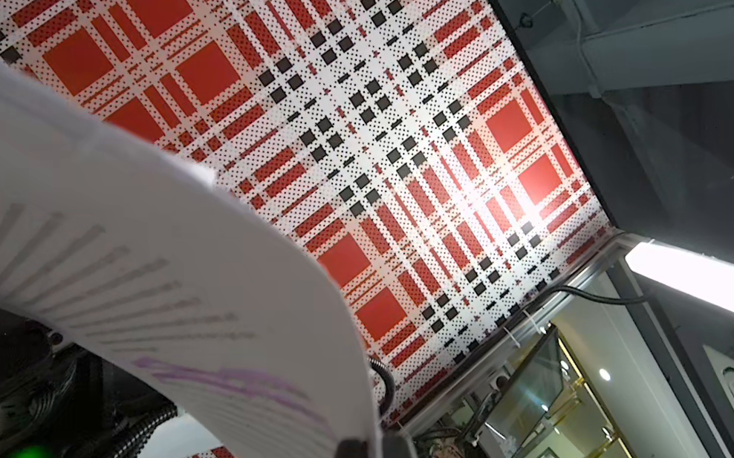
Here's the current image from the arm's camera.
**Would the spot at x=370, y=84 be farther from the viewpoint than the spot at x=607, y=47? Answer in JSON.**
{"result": false}

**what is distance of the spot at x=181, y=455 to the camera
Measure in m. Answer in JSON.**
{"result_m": 0.415}

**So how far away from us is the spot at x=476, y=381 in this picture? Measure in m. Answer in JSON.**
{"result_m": 0.941}

